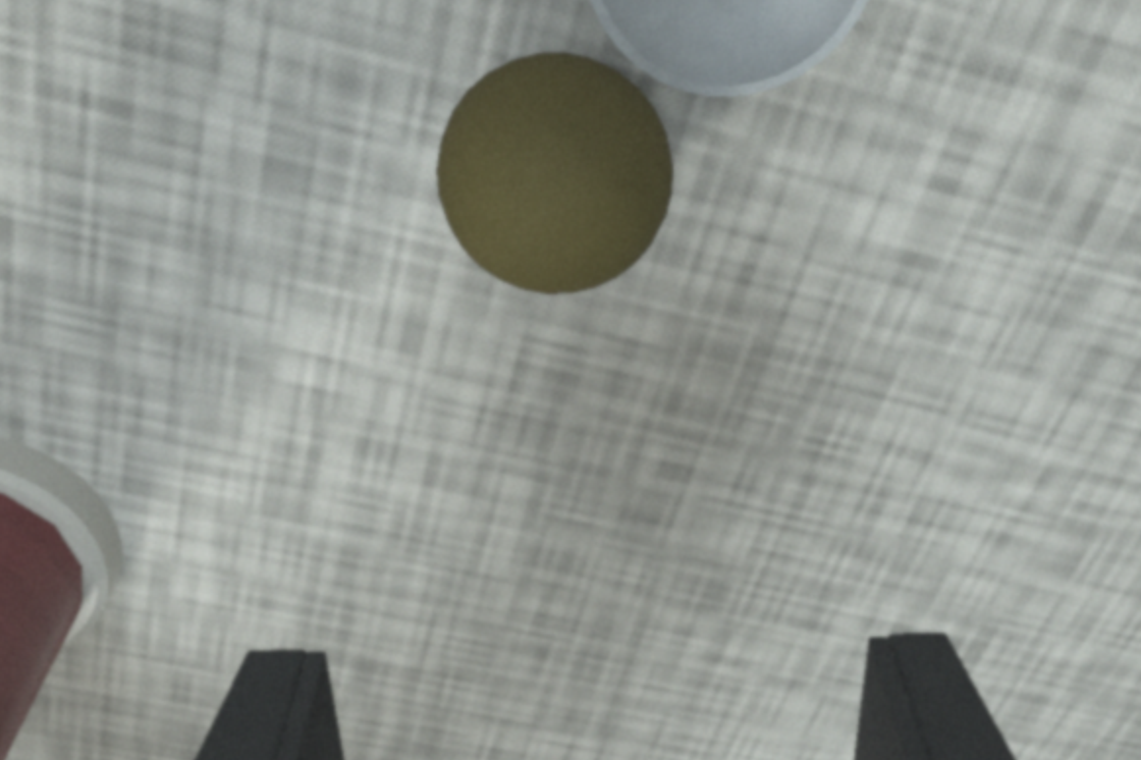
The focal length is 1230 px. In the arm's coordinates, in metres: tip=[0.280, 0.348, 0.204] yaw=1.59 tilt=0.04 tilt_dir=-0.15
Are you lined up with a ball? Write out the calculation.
Ball: at (554, 173)
Where the gripper would land: (588, 12)
Error right in the picture ≈ -0.009 m
Error up in the picture ≈ -0.024 m
Picture right, in the arm's axes = (cos(yaw), sin(yaw)) = (cos(1.59), sin(1.59)) = (-0.019, 1.000)
Picture up, in the arm's axes = (-sin(yaw), cos(yaw)) = (-1.000, -0.019)
Move = error right * picture right + error up * picture up = -0.009 * (-0.019, 1.000) + (-0.024) * (-1.000, -0.019) = (0.024, -0.009) m
New position = tip + move = (0.280, 0.348) + (0.024, -0.009) = (0.304, 0.339) m
Distance to move = sqrt(0.024^2 + (-0.009)^2) = 0.026 m
Lined up (within 0.02 m)? 0.026 >= 0.02, so no
